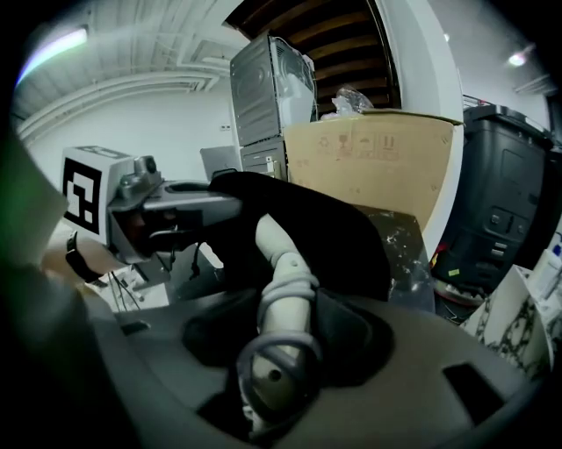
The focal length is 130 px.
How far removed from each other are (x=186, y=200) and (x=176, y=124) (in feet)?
8.57

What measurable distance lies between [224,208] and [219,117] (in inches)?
114.78

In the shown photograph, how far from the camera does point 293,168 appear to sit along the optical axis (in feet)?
1.65

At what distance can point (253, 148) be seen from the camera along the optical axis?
946 mm

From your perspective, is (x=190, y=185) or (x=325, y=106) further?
(x=325, y=106)

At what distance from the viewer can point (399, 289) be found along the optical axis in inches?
5.14

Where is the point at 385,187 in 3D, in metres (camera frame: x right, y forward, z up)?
(0.284, 0.316, 0.100)

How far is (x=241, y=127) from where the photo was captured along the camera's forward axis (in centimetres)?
92.5

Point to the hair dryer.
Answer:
[278,254]

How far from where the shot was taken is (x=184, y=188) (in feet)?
0.44

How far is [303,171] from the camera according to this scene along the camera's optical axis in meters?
0.48

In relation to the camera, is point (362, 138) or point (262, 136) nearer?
point (362, 138)

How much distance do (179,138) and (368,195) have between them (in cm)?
258.5

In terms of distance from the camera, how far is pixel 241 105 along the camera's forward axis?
820 mm

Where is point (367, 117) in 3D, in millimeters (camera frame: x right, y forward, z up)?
(206, 244, 263)

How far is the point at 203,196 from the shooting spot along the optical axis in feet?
0.36

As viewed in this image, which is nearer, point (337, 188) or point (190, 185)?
point (190, 185)

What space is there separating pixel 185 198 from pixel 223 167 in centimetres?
248.7
